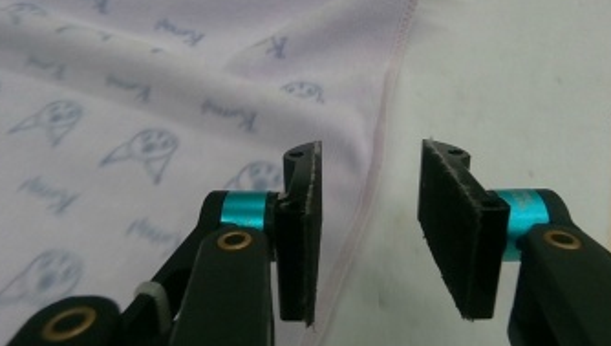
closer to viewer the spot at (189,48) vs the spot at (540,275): the spot at (540,275)
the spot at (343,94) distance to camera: 17.4cm
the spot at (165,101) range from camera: 18.1cm
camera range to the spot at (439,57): 18.3cm
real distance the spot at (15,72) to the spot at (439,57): 21.0cm
